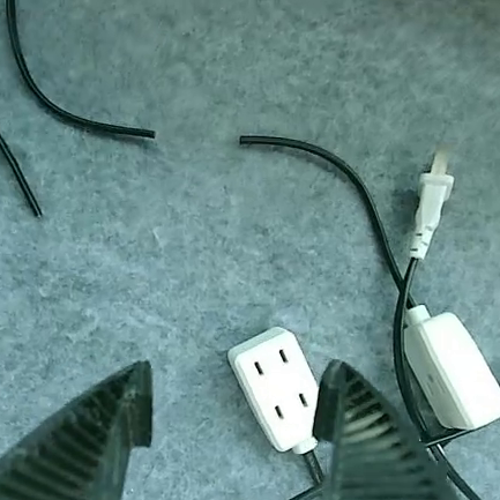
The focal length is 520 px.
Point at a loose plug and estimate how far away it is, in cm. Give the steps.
Position in the image: (434, 194)
Endpoints: (410, 254), (445, 157)
Apparent span = √((445 - 410)² + (254 - 157)²) = 103 px
Physical span ≈ 4.9 cm
Depth = focal length × physical span / apparent span = 520 × 4.9 / 103 = 24.7 cm
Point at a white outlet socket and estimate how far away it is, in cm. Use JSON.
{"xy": [276, 388], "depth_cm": 23.6}
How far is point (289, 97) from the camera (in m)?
0.27
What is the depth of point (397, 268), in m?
0.26
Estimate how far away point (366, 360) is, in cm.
25.9
